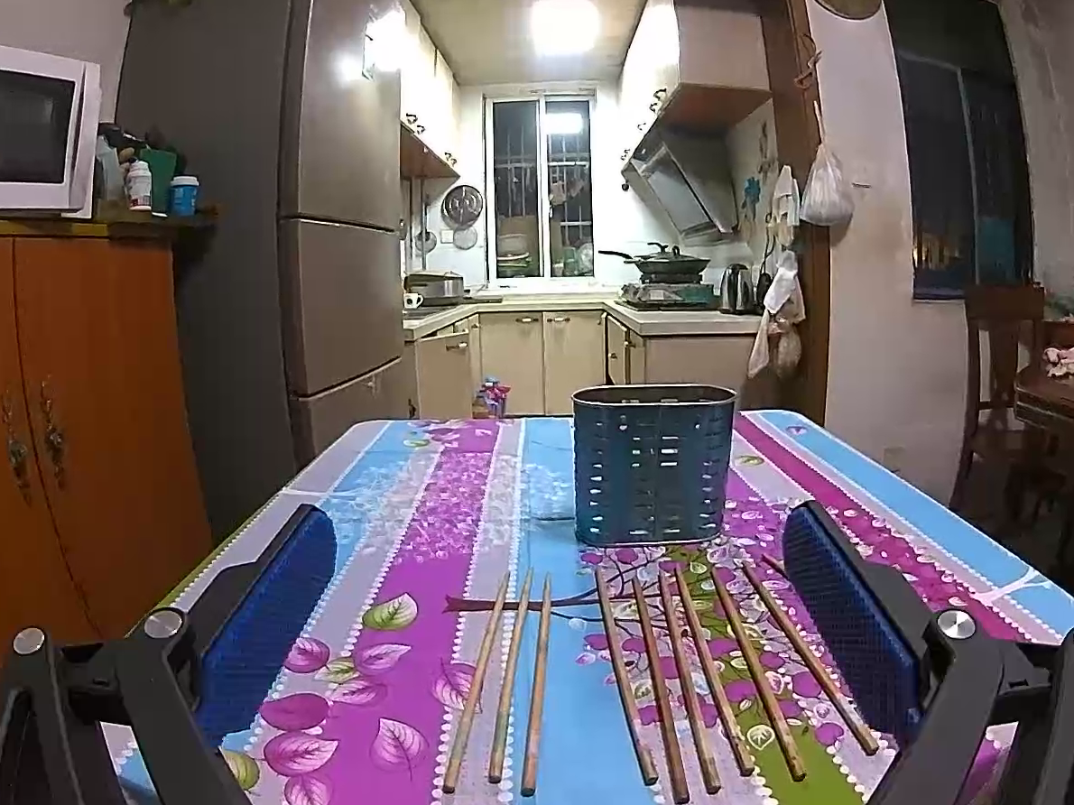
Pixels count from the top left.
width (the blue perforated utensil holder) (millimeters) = 143
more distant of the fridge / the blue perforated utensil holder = fridge
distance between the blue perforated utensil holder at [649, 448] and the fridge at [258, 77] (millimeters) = 1051
